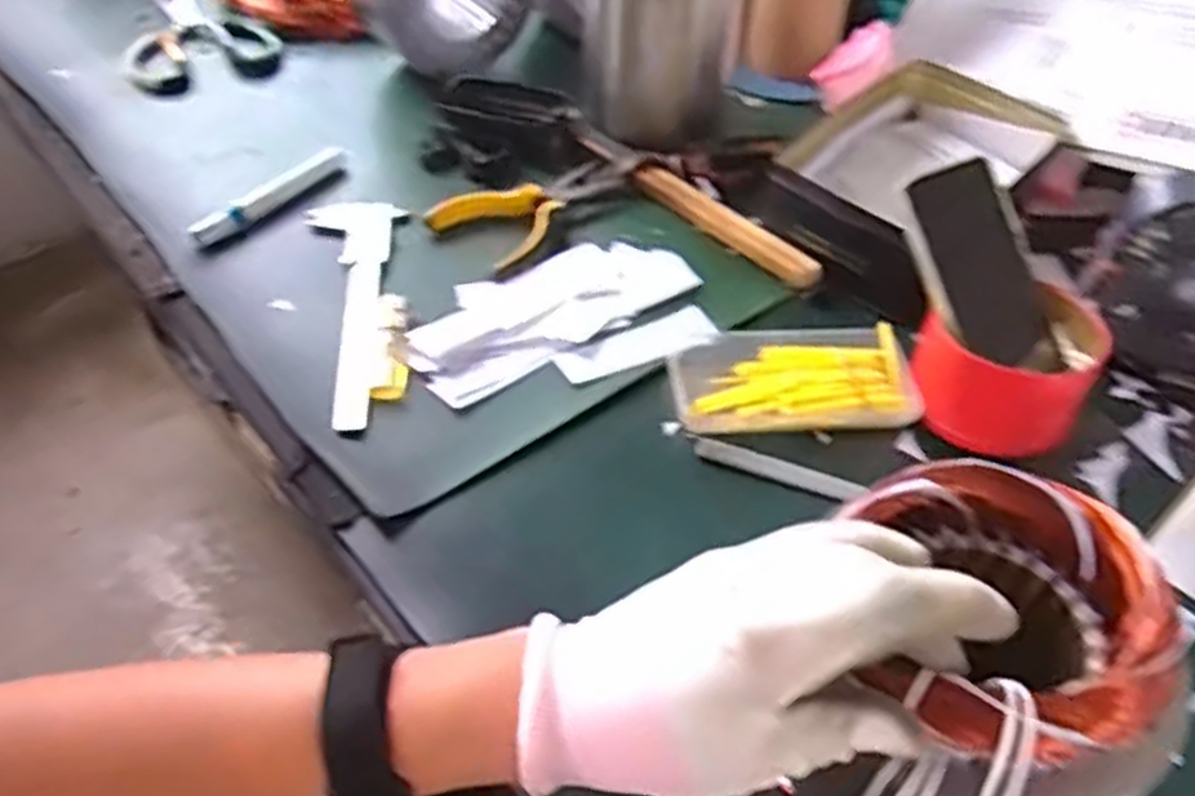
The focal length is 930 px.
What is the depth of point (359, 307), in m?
0.62
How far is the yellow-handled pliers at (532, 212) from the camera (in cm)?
68.7
